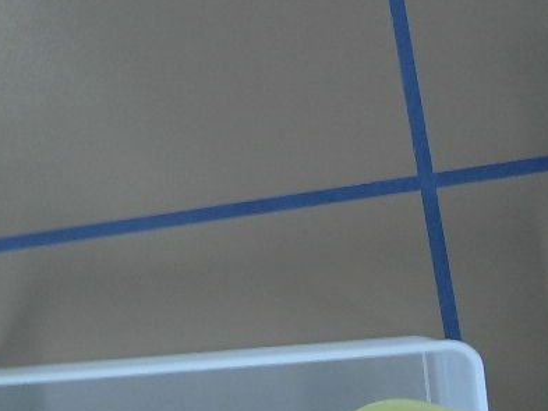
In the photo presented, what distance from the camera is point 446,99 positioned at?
0.424m

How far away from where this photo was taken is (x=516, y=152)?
0.416 m

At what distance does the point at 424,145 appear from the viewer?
1.389ft

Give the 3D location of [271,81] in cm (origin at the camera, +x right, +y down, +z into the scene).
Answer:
(-0.2, -8.3, 43.9)

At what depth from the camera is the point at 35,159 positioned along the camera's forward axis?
0.452 m

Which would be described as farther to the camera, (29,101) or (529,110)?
(29,101)

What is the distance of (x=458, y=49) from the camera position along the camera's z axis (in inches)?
16.79

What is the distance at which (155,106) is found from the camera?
446 millimetres

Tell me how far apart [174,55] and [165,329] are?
0.187 metres

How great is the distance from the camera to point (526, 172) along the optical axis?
1.360ft

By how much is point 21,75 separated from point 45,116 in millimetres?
35

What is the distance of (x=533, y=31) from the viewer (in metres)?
0.422

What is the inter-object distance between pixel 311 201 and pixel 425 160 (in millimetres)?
79

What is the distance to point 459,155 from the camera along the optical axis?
0.420m

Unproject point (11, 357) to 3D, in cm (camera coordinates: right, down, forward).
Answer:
(-17.9, 10.4, 44.1)

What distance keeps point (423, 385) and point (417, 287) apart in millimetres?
61

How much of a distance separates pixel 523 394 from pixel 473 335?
0.047 meters

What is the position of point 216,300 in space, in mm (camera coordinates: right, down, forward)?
(-38, 63, 429)

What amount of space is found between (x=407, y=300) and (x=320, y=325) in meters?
0.059

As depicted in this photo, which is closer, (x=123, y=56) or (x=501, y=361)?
(x=501, y=361)
